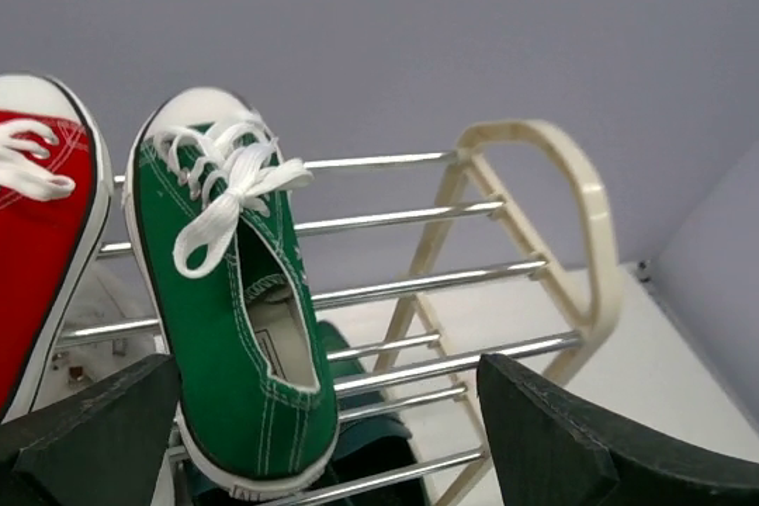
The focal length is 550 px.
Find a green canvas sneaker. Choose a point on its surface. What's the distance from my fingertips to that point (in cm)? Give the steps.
Where the fingertips would meet: pixel (326, 362), depth ≈ 14.9 cm
Green canvas sneaker: pixel (208, 176), depth ≈ 24.4 cm
Ahead = object depth - fingertip depth = 24.4 - 14.9 = 9.5 cm
Right of the fingertips ≈ -5.6 cm
Down from the fingertips ≈ -7.2 cm
Distance = √(ahead² + right² + down²) = √(9.5² + (-5.6)² + (-7.2)²) = 13.2 cm
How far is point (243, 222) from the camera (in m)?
0.232
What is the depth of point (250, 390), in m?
0.206
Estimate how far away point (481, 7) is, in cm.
49.5
